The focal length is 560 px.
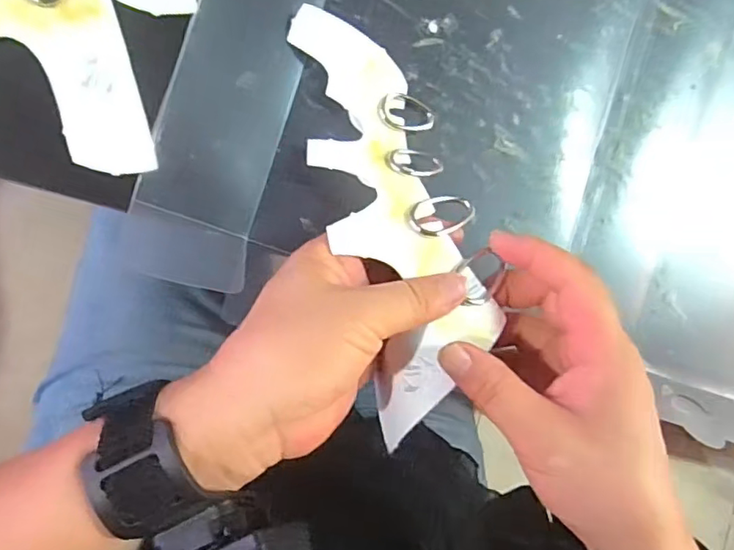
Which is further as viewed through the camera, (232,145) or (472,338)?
(232,145)

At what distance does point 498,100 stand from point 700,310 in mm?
168

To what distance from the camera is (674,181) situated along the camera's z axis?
323 millimetres

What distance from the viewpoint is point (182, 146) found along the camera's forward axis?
270mm

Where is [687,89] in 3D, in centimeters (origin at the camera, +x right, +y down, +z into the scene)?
(18.1, -10.5, 32.3)

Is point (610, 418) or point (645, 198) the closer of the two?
point (610, 418)

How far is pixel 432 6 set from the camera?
0.970ft

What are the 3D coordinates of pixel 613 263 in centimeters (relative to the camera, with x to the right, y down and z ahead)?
(13.8, -0.6, 31.7)

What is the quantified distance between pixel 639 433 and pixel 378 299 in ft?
0.365

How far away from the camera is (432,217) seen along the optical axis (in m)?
0.260

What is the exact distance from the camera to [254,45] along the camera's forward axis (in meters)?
0.273

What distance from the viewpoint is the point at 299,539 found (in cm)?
21.2

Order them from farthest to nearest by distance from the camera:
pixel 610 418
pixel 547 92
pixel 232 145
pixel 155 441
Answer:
pixel 547 92 > pixel 232 145 > pixel 610 418 > pixel 155 441

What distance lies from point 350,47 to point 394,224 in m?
0.098

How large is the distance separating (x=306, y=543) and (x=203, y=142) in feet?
0.611

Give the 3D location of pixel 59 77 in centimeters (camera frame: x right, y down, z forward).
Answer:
(-14.3, -9.1, 26.0)

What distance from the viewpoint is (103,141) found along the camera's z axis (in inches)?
10.43

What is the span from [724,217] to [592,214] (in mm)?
84

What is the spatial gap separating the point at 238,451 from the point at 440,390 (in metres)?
0.093

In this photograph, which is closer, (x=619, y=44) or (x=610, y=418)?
(x=610, y=418)

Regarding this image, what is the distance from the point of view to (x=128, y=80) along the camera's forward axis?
26.8 cm

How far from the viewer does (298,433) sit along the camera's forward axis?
21.0cm

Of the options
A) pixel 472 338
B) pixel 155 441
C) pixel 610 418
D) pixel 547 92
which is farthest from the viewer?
pixel 547 92
